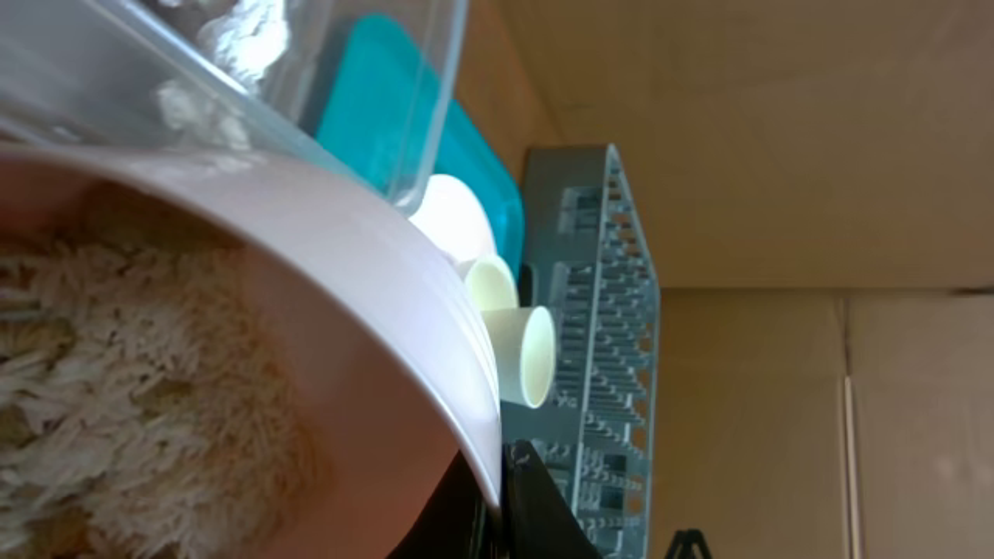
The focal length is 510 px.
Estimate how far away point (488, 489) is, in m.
0.070
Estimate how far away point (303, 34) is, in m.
0.290
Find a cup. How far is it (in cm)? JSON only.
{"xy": [519, 326], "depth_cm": 37.2}
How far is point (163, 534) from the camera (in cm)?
12.2
